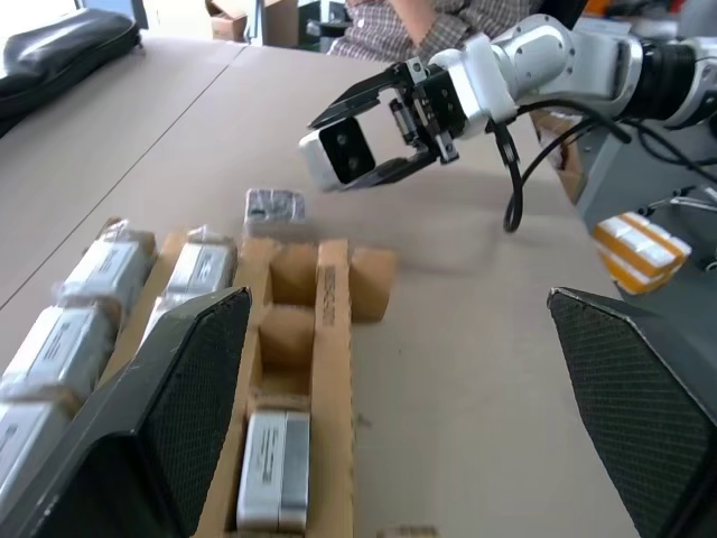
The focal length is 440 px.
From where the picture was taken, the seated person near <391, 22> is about 889 mm away.
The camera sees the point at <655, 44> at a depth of 334 mm.
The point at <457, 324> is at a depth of 272 mm.
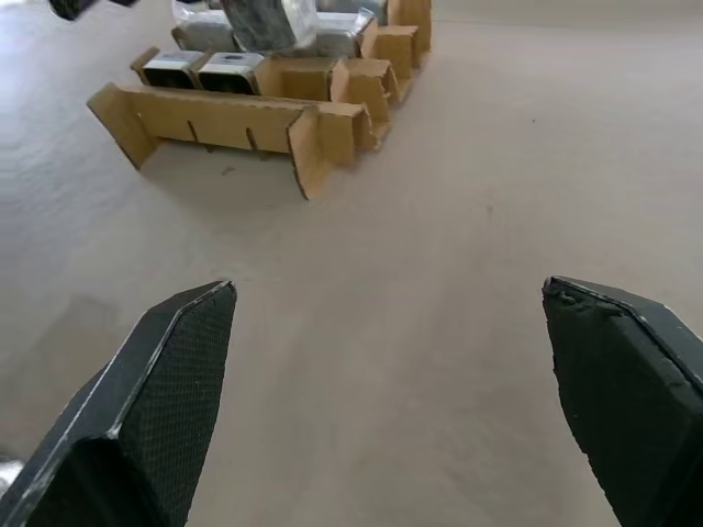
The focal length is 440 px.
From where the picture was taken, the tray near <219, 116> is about 265 mm away.
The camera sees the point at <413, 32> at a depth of 284 mm.
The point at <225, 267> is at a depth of 229 mm.
